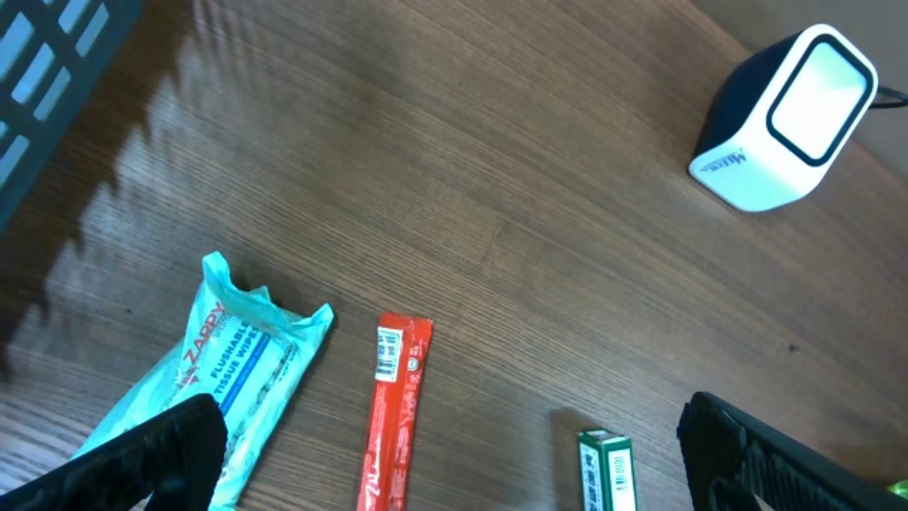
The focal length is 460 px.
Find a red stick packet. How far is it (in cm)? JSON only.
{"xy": [405, 332], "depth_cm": 29.6}
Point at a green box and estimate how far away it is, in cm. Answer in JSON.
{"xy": [606, 453], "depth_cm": 30.9}
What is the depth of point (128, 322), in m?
0.25
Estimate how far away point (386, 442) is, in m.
0.28
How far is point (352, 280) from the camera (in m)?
0.30
